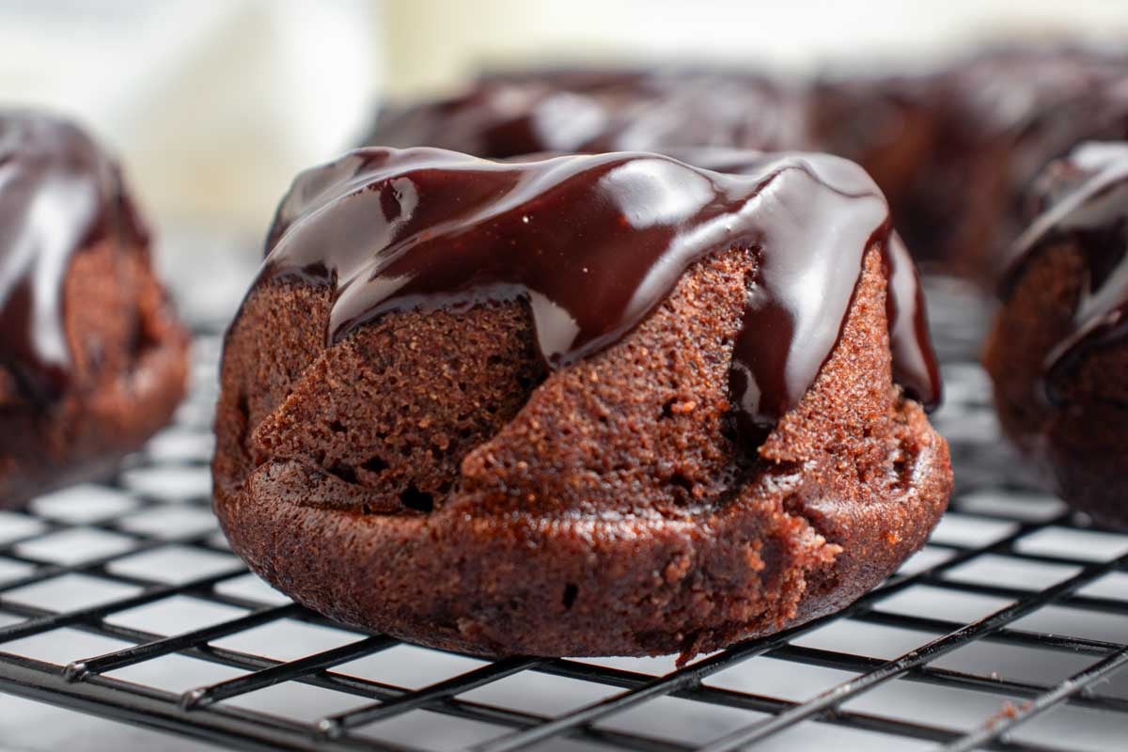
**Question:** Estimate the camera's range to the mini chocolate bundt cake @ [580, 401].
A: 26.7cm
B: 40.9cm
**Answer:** A

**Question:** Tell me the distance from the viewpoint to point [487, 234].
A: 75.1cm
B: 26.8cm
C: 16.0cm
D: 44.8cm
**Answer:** B

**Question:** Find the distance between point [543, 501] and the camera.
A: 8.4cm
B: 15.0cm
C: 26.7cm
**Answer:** C

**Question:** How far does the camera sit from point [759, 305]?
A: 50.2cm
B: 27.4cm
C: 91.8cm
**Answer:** B

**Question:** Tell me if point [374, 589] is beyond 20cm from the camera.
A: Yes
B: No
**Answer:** A

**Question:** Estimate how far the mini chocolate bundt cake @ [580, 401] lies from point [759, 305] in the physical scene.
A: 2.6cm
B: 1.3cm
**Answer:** A

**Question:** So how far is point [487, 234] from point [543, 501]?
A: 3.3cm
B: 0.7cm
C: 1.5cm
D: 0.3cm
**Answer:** A

